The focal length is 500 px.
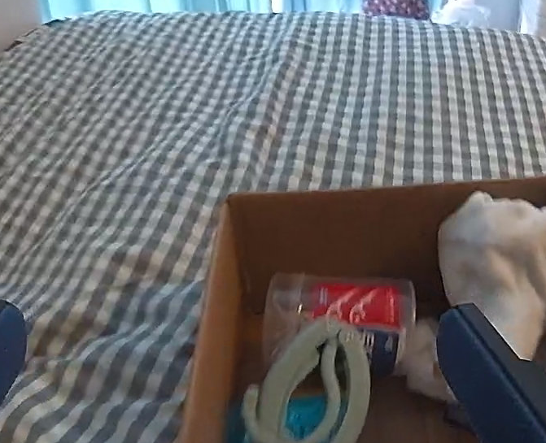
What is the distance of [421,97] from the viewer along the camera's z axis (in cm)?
50.5

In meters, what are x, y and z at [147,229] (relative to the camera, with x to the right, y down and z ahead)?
(-0.100, 0.007, 0.393)

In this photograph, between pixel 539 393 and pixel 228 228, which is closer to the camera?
pixel 539 393

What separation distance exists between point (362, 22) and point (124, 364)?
0.531 meters

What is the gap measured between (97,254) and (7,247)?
0.326 feet

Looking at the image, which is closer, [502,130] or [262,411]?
[262,411]

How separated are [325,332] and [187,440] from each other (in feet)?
0.365

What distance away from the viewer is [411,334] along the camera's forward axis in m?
0.279

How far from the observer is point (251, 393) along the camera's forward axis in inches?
9.90

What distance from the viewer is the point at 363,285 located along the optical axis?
29.4 cm

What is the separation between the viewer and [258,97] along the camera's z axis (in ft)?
1.680

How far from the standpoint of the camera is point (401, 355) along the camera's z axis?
0.278 meters

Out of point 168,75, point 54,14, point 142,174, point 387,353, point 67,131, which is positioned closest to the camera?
point 387,353

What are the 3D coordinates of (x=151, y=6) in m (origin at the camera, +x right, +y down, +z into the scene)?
(-0.313, -0.560, 1.192)

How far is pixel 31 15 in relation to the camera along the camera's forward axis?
729 mm

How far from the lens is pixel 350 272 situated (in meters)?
0.323

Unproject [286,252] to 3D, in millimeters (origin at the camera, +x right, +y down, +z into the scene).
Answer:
(9, 20, 315)

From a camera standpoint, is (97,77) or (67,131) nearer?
(67,131)

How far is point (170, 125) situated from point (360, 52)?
248mm

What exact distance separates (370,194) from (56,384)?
0.239 m

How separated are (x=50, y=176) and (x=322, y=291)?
1.032ft

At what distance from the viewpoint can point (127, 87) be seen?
1.866 feet

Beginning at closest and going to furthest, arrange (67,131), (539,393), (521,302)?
(539,393)
(521,302)
(67,131)
